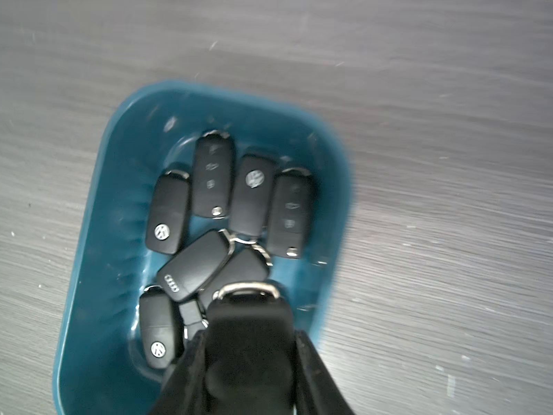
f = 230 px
Judging from the image, how far is the car key at (246, 312) from point (421, 32)? Spell it out.

twenty-four centimetres

Judging from the image, how far is point (451, 126) from point (114, 369)? Spell it out.

thirty-three centimetres

Judging from the image, how far is point (143, 296) from point (122, 72)? Spell it out.

twenty centimetres

Judging from the image, how far is point (465, 118) from point (300, 339)? Spell it out.

twenty-one centimetres

If I'm looking through this camera, how far away is the car key at (246, 312)? Spell it out.

nine centimetres

